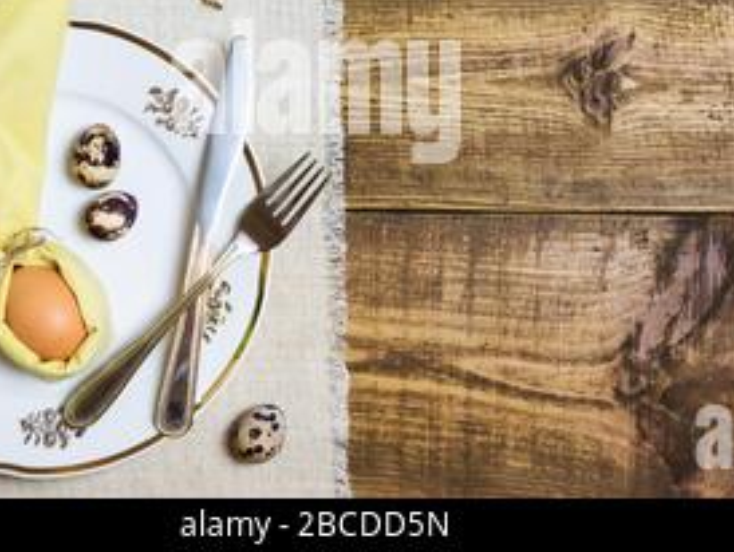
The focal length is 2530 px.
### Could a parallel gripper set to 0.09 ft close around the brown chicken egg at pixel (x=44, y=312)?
no

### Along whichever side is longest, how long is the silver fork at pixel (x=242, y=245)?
0.6 ft

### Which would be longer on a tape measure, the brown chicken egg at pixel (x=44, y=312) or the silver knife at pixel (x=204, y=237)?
the silver knife

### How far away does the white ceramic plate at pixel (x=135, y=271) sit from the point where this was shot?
4.5 ft

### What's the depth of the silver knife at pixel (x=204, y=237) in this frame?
4.5 ft

